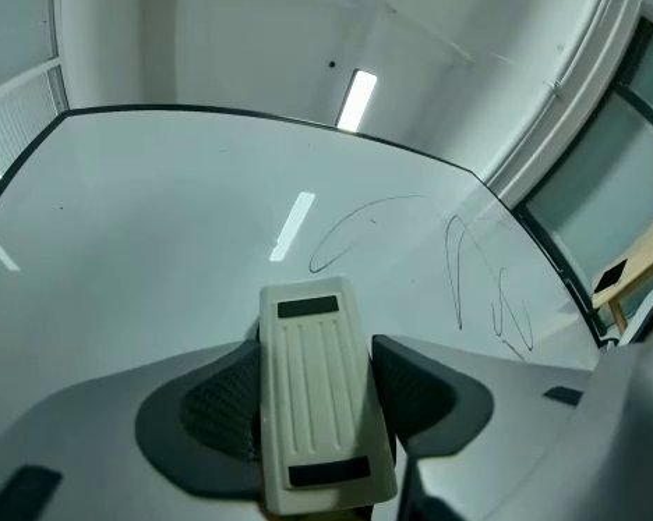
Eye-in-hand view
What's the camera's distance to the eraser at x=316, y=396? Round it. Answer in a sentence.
The eraser at x=316, y=396 appears at a camera distance of 0.09 meters.
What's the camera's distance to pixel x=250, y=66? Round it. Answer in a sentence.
Pixel x=250, y=66 appears at a camera distance of 1.23 meters.
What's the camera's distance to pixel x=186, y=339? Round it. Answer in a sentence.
Pixel x=186, y=339 appears at a camera distance of 0.10 meters.
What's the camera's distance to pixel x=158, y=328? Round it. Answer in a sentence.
Pixel x=158, y=328 appears at a camera distance of 0.10 meters.
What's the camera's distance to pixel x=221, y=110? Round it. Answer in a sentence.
Pixel x=221, y=110 appears at a camera distance of 0.27 meters.
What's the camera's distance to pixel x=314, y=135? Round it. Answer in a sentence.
Pixel x=314, y=135 appears at a camera distance of 0.33 meters.
